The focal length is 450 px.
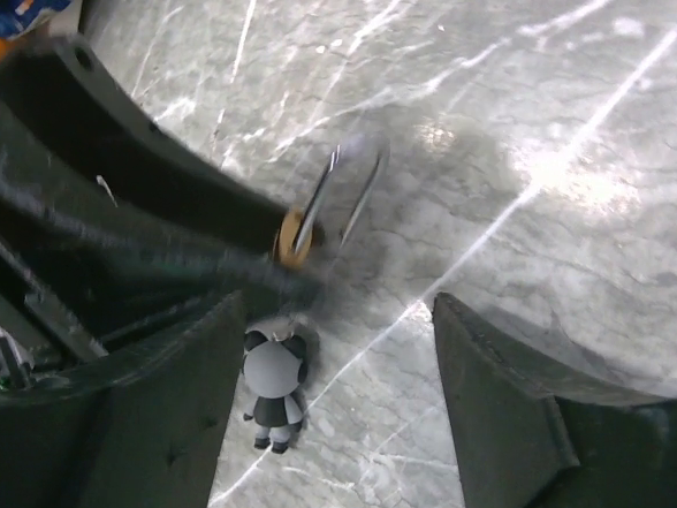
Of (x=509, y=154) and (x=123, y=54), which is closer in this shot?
(x=509, y=154)

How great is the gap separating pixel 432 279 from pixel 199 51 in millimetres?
224

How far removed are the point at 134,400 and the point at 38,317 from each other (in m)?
0.090

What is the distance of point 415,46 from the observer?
17.9cm

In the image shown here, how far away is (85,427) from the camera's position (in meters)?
0.064

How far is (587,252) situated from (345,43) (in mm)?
140

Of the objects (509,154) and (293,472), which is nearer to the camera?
(509,154)

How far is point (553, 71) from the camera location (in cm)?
14.2

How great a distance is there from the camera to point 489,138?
15.6 cm

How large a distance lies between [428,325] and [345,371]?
4.7 centimetres

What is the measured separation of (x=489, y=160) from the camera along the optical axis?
6.15 inches

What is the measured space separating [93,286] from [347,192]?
105 millimetres

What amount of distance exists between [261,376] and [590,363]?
0.463 feet

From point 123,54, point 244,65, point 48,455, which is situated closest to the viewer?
point 48,455

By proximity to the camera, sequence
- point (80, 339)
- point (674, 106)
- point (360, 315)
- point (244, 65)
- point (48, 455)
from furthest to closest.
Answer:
point (244, 65) > point (360, 315) > point (80, 339) > point (674, 106) > point (48, 455)

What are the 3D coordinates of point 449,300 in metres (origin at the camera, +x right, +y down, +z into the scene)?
(0.033, 0.014, 0.134)

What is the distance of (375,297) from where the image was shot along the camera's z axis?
188 mm

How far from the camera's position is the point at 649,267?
12.3 cm

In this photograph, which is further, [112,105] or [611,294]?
[112,105]

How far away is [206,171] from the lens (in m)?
0.180

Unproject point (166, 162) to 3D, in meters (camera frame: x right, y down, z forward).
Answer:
(-0.065, -0.034, 0.172)

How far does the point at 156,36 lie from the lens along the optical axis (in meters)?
0.336

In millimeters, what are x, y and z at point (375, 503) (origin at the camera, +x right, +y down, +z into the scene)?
(15, 102, 184)
